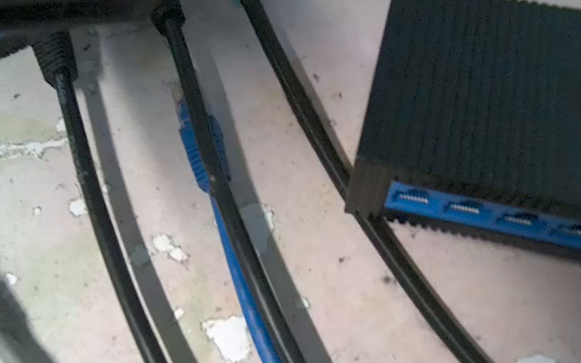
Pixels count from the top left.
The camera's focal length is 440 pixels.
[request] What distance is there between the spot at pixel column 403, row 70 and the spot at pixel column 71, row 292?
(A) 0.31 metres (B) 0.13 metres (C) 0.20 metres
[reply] (B)
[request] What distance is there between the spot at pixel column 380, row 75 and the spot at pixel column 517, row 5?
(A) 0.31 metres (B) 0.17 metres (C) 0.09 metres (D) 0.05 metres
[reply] (D)
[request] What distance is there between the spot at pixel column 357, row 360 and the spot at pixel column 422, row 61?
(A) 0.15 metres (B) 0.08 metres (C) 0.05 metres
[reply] (B)
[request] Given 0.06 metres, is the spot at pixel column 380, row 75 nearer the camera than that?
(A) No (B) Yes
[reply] (A)
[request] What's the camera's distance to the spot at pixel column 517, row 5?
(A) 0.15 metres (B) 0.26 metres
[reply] (A)
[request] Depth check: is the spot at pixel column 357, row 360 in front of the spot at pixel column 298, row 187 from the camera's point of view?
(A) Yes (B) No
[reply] (A)
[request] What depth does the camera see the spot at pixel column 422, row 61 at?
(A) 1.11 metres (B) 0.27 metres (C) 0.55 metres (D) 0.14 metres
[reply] (D)
